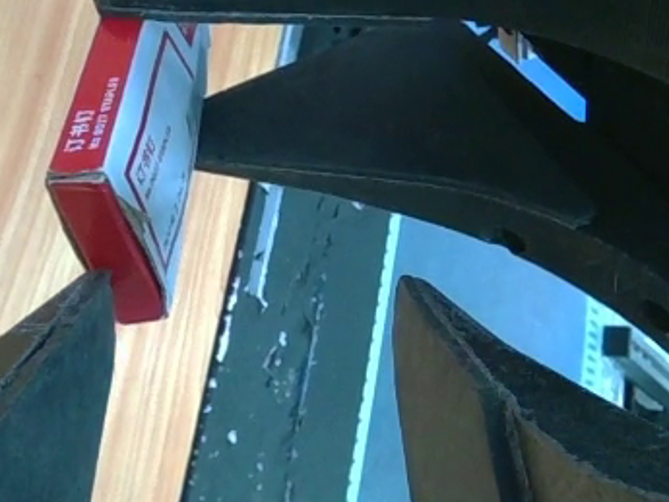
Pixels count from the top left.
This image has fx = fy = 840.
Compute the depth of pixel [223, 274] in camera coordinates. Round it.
38 cm
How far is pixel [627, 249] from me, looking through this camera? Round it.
15 cm
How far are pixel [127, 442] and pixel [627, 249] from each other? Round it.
24 cm
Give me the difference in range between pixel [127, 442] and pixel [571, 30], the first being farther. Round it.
21 cm
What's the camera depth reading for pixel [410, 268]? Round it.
51 cm
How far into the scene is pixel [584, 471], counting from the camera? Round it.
7 cm
